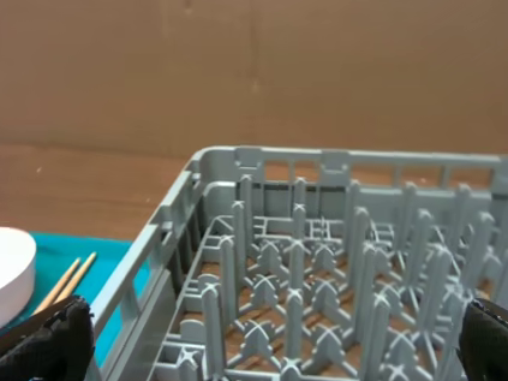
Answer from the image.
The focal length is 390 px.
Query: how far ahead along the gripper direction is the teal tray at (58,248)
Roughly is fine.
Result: 28 centimetres.
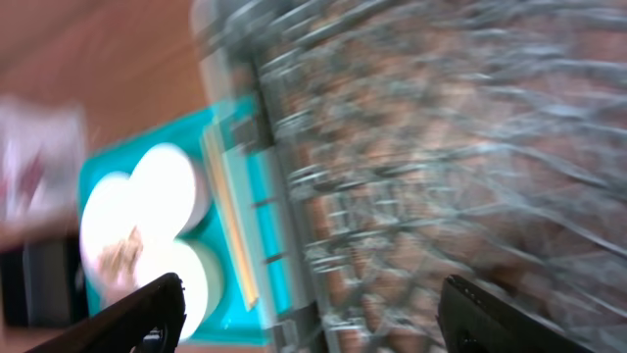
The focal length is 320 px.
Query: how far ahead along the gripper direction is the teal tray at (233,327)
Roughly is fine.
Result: 22 centimetres.
